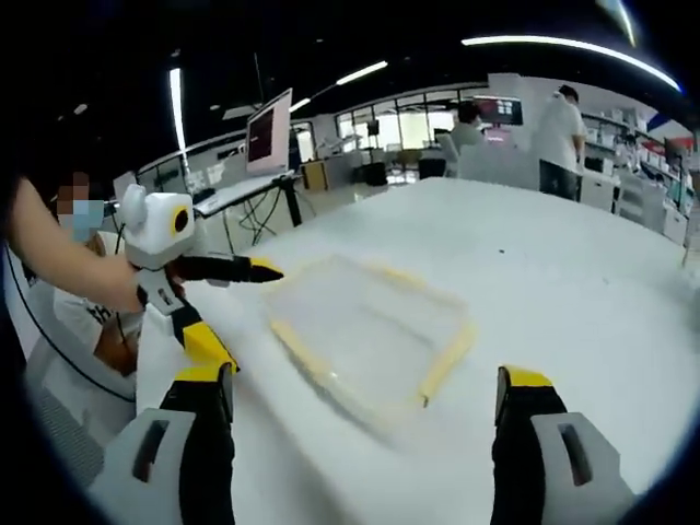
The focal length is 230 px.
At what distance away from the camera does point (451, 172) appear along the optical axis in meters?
2.170

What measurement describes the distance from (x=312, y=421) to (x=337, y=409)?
2.5cm

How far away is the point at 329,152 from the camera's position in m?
5.206

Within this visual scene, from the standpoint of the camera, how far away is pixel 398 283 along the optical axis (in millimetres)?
319

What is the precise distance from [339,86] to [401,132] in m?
2.073

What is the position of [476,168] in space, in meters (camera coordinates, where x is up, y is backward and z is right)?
(0.525, -1.066, 0.639)

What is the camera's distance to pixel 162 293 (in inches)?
5.72

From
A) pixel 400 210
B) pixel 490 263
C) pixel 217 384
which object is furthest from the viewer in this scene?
pixel 400 210

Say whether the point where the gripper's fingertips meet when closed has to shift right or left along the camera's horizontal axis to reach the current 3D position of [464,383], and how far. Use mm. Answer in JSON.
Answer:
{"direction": "right", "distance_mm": 82}

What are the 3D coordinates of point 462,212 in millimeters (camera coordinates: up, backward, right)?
(133, -533, 260)

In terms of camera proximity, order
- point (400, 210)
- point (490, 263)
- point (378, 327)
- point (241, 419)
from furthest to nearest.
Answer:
point (400, 210), point (490, 263), point (378, 327), point (241, 419)

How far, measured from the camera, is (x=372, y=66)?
10.777ft

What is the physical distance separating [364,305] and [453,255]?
17.9 centimetres

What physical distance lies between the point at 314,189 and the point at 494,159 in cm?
449.4

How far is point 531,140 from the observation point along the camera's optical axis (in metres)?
2.139

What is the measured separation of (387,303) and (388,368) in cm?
9.8

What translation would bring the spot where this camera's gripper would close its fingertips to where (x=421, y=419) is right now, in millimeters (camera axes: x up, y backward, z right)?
(-67, -23, 39)

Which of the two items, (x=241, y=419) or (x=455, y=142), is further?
(x=455, y=142)

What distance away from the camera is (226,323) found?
0.962 ft

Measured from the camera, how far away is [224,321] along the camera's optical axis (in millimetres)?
298

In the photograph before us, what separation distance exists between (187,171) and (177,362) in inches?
218.96

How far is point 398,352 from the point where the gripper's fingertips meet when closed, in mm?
99

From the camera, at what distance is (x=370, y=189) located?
442.8cm

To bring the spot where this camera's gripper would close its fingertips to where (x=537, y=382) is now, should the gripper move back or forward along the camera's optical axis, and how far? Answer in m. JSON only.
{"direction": "back", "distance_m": 0.062}

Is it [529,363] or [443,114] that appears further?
[443,114]

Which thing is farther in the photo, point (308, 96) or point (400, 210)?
point (308, 96)

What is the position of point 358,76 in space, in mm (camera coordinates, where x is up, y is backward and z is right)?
(4005, -3688, -9)
